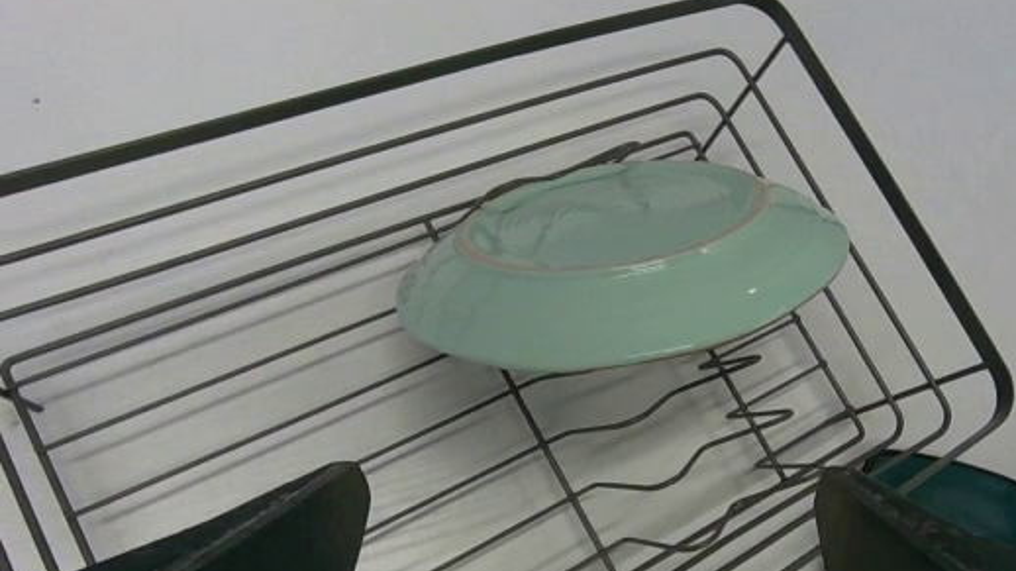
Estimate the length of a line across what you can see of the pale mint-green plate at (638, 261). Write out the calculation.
Real span ≈ 18.7 cm
Edge pixels: (397, 298), (843, 229)
Span in pixels = √((843 - 397)² + (298 - 229)²) = 451 px
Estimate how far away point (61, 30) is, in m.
0.381
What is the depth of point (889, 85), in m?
0.552
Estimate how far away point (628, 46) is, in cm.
48.8
